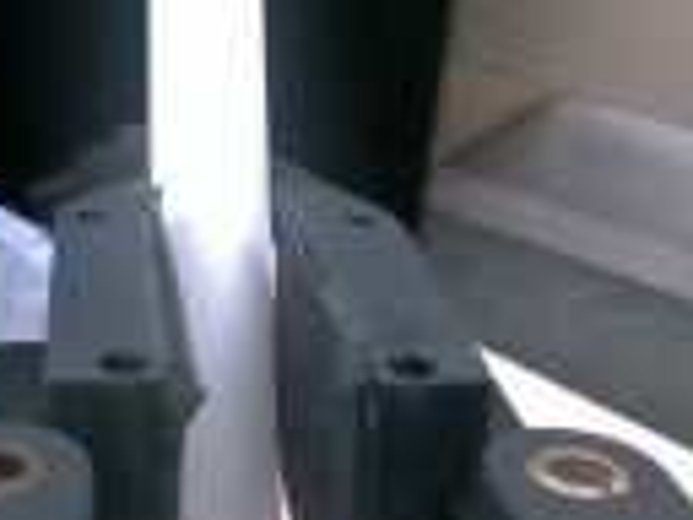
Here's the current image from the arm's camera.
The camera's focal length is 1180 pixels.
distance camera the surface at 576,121 237 centimetres.
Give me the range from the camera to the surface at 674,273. 193 centimetres.
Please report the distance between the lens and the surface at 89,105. 189 centimetres.
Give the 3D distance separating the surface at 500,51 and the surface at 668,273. 43 centimetres.
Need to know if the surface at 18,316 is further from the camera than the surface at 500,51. No.
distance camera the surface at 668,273 193 centimetres.
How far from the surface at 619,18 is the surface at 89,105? 82 centimetres.
